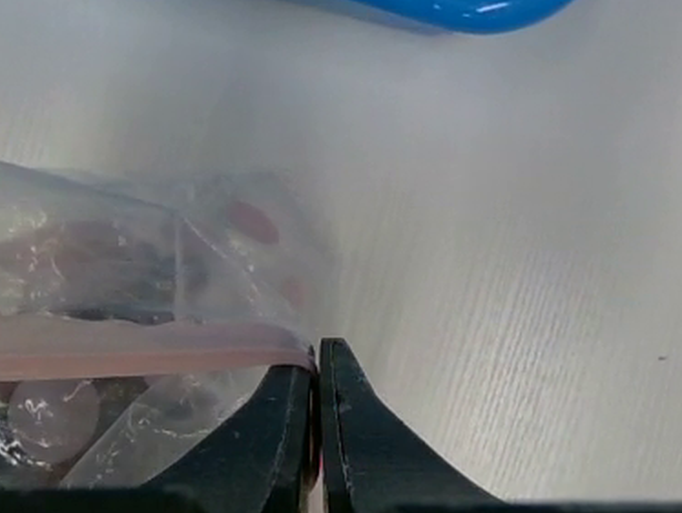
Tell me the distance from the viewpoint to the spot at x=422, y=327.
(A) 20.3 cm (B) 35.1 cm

(B)

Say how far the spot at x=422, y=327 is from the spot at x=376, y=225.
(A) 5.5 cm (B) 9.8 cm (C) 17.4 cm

(A)

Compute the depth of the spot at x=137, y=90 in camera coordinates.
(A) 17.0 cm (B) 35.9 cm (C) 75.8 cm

(B)

